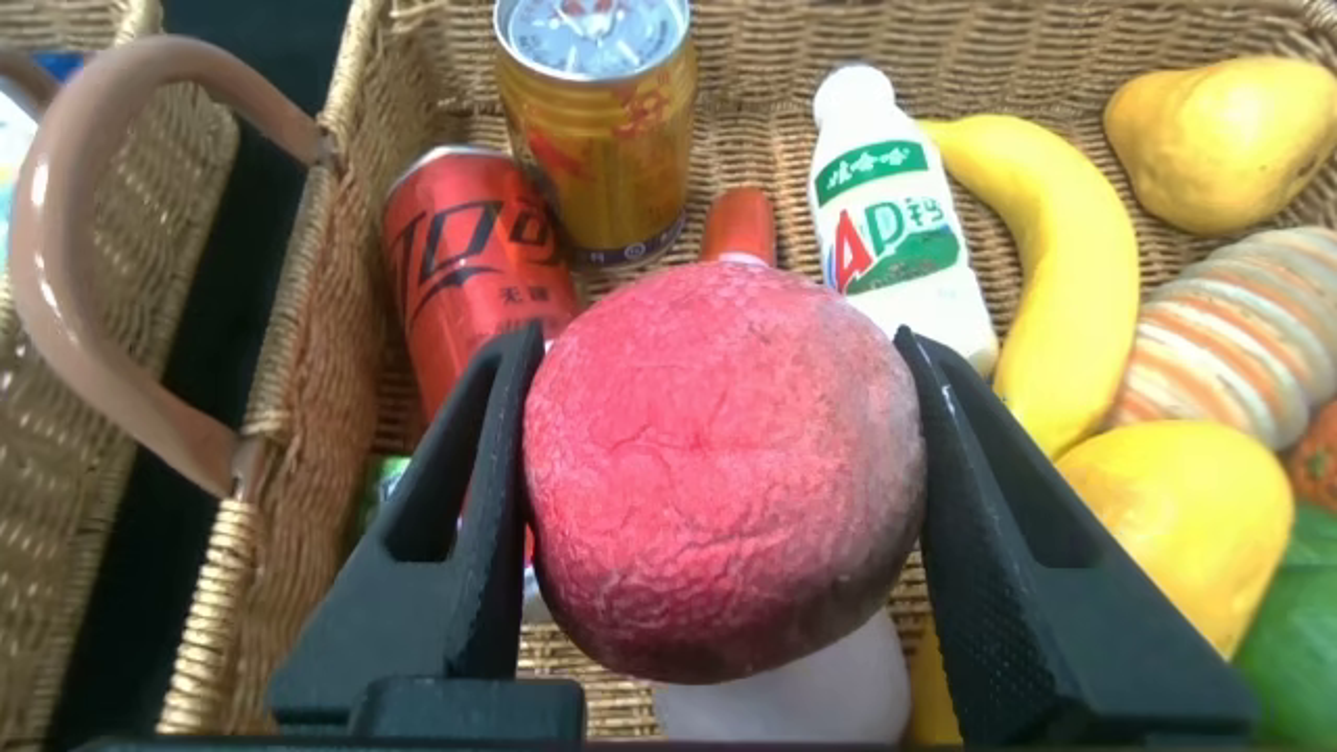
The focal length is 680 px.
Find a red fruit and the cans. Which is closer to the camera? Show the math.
Red fruit: at (719, 491), depth ~ 9.0 cm
Cans: at (502, 249), depth ~ 21.0 cm
Comparison: 9.0 < 21.0
Closer: red fruit
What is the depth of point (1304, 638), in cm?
16.3
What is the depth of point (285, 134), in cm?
20.1
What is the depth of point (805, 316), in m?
0.105
